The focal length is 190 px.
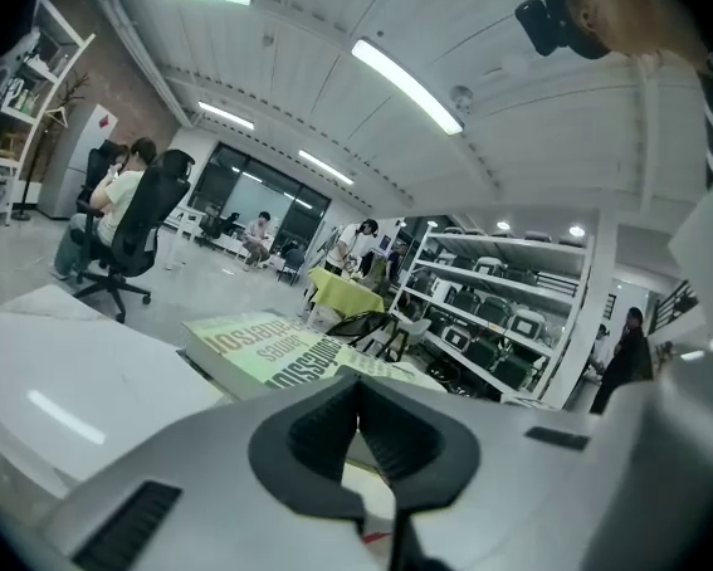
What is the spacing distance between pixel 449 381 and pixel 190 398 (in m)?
2.110

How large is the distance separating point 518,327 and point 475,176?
191.1cm

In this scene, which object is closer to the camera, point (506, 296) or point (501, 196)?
point (506, 296)

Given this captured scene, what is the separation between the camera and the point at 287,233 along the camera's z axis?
4.493 m

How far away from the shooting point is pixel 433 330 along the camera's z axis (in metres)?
2.190

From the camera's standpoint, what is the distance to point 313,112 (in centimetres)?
232.5

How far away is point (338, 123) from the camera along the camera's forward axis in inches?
96.04

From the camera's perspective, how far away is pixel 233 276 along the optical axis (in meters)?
2.928

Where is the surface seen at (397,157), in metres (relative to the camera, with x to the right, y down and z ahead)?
(0.684, -2.102, 2.754)

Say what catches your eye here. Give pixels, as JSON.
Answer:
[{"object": "worktop", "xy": [54, 390]}, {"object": "book", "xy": [268, 345]}]

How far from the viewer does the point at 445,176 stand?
2.647 m

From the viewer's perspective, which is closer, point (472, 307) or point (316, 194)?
point (472, 307)

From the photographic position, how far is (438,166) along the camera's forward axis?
2.501m

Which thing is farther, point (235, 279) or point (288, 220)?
point (288, 220)

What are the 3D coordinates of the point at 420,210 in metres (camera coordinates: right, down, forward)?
(1.361, -1.590, 3.779)

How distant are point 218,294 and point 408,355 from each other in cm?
261.3

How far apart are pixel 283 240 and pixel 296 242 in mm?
315

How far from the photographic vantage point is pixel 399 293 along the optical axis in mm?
2681
